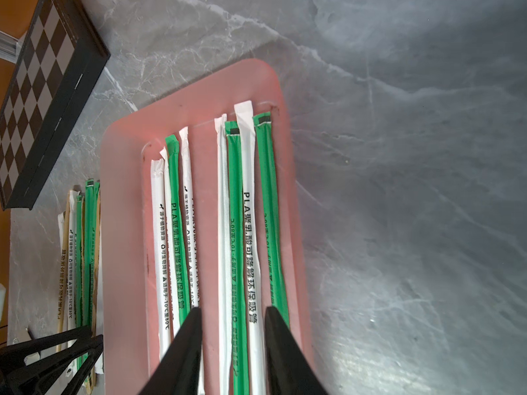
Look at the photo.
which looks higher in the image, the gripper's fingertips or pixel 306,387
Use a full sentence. In the image, the gripper's fingertips appear higher than pixel 306,387.
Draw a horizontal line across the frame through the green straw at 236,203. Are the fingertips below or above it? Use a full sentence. The fingertips appear below the green straw at 236,203 in the frame.
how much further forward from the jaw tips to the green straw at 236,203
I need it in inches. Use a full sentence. The remaining forward travel before the fingers are even with the green straw at 236,203 is 3.6 in.
